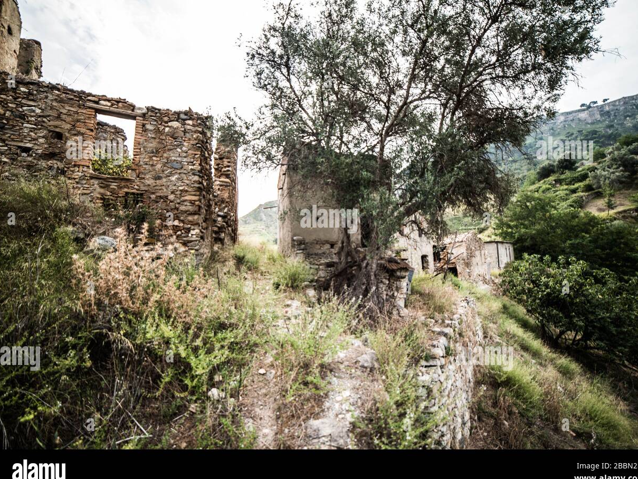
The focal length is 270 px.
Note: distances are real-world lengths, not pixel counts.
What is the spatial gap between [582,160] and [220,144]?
197 feet

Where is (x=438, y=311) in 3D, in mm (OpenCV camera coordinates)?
(3169, 1905, 6965)

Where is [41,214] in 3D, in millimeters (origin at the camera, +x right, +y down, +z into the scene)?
(-5263, -475, 5341)

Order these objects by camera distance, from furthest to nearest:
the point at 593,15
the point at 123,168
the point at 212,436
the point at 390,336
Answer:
the point at 123,168 → the point at 593,15 → the point at 390,336 → the point at 212,436

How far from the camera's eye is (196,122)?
7.36 metres

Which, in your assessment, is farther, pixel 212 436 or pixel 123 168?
pixel 123 168

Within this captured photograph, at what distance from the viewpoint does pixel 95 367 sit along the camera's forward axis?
10.2 ft

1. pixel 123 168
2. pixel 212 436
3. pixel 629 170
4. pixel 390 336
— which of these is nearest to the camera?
pixel 212 436

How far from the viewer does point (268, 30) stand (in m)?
7.07

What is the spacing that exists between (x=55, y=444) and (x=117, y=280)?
178cm

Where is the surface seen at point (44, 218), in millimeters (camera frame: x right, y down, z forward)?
(-5187, -392, 5302)

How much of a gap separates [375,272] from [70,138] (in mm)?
8057

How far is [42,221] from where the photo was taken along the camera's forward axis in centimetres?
522

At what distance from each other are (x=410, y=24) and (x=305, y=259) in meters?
6.72

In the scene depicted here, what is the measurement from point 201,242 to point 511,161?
8886 mm

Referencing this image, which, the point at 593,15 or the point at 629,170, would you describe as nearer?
the point at 593,15

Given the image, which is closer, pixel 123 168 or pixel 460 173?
pixel 460 173

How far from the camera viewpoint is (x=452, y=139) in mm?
6271

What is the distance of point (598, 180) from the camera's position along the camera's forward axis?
33536 millimetres

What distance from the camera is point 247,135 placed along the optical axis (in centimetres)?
721

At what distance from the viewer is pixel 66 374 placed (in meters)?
2.86

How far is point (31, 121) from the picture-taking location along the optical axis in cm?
656

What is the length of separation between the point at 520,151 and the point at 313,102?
19.1ft
